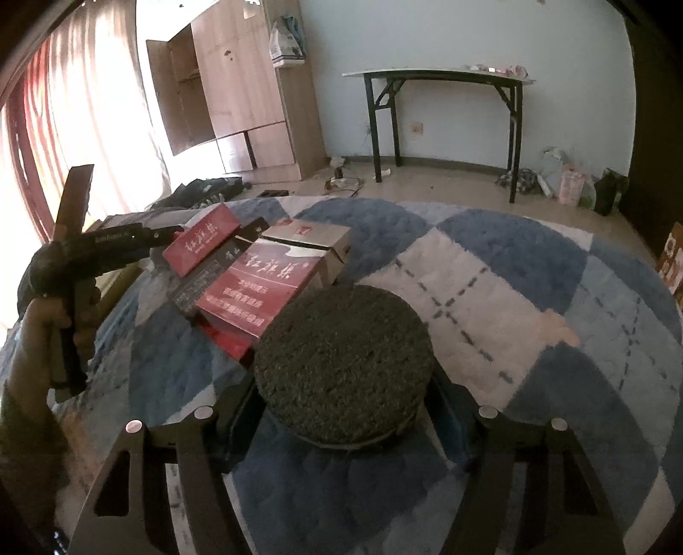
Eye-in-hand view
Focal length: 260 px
What's the depth of the spot at pixel 149,310 in this frame? 10.2 inches
the spot at pixel 259,163 further than 40 inches from cam
Answer yes or no. Yes
Camera-to-spot at pixel 310,357 range? 3.5 inches
